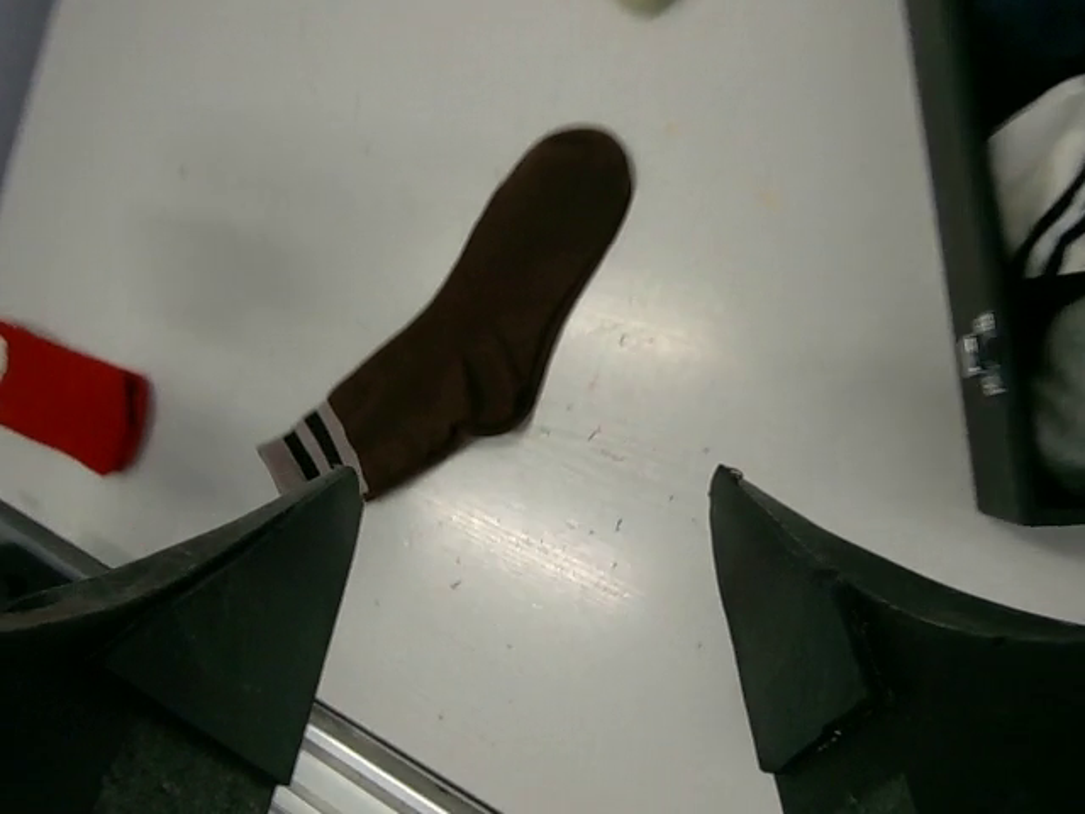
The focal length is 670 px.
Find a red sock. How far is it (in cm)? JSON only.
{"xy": [65, 399], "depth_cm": 54.7}
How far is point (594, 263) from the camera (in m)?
0.390
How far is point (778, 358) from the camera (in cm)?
34.8
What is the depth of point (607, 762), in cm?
36.2
